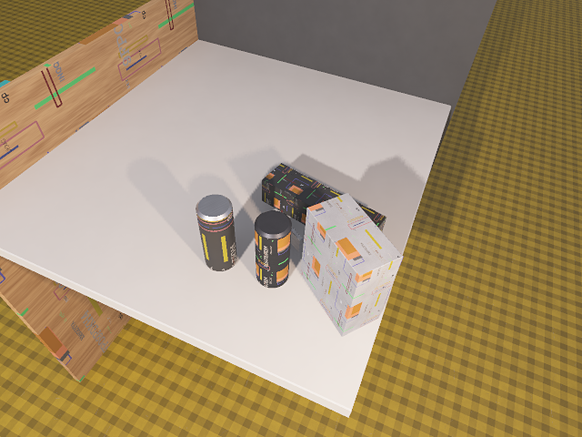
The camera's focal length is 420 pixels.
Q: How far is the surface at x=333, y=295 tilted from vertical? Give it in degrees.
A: 0
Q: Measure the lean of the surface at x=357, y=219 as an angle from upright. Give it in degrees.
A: 90
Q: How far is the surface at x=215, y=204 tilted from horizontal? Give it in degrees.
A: 0
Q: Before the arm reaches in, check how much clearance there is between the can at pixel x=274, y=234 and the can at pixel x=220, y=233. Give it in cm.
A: 3.9
